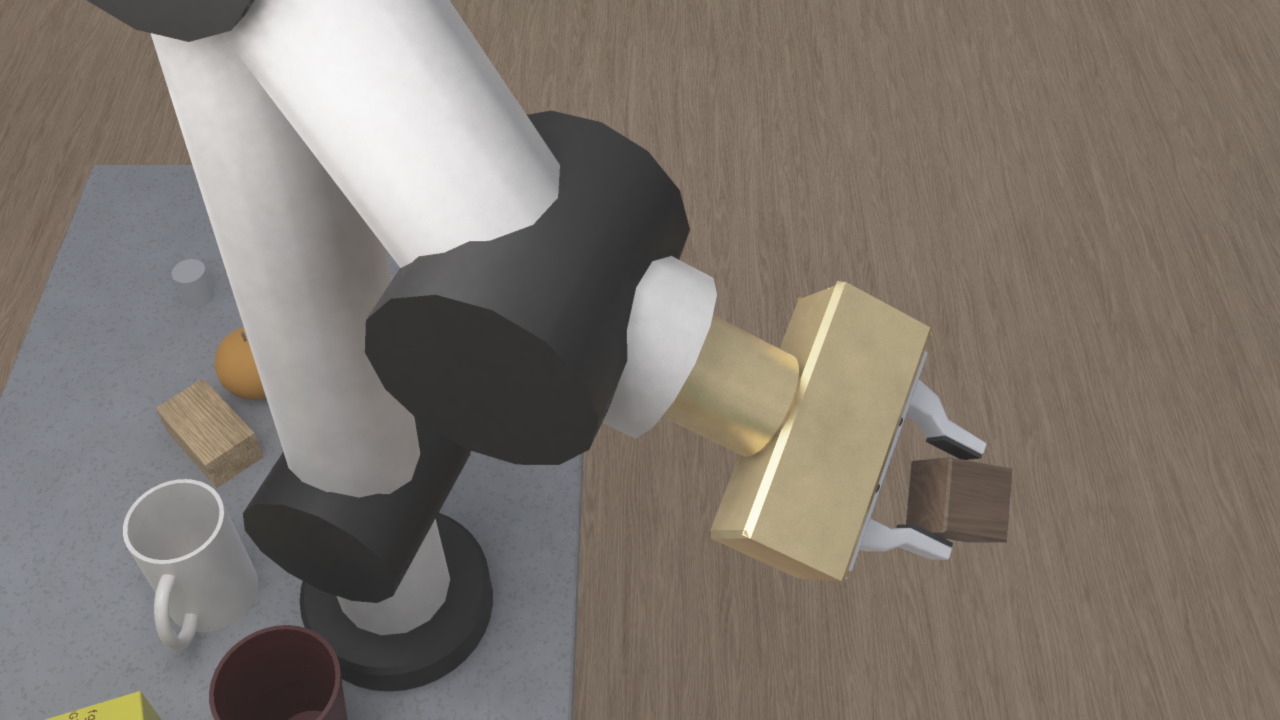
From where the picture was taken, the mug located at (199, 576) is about 36 in away.
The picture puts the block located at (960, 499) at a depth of 24 in.
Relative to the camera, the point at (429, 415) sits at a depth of 22 in.
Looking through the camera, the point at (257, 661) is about 34 in away.
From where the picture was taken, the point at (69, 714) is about 32 in away.
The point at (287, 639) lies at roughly 34 in from the camera.
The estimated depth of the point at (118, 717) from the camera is 32 in.
